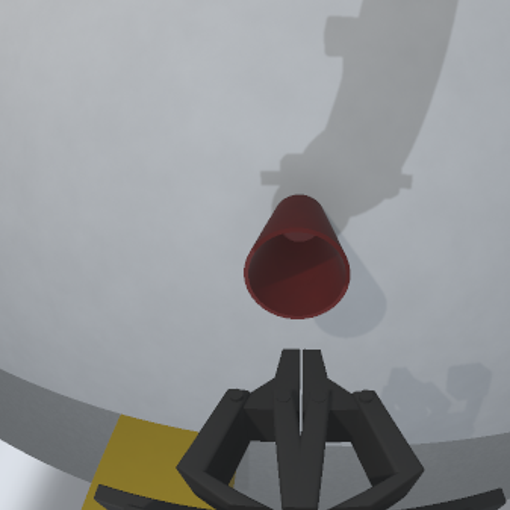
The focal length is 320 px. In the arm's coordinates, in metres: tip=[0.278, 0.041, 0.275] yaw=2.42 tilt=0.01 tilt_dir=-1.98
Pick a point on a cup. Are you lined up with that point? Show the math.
Cup: pixel (297, 262)
Spot straight below the gripper: (303, 207)
Gap right in the image ≈ -0.005 m
Gap up in the image ≈ -0.039 m
Image right, in the arm's axes = (cos(yaw), sin(yaw)) = (cos(2.42), sin(2.42)) = (-0.751, 0.661)
Image up, in the arm's axes = (-sin(yaw), cos(yaw)) = (-0.661, -0.751)
Move = gap right × image right + gap up × image up = -0.005 × (-0.751, 0.661) + (-0.039) × (-0.661, -0.751) = (0.030, 0.026) m
Target = tip + move = (0.278, 0.041) + (0.030, 0.026) = (0.308, 0.067) m
Distance to move = √(0.030² + 0.026²) = 0.040 m
Lined up (within 0.02 m)? 0.040 ≥ 0.02, so no
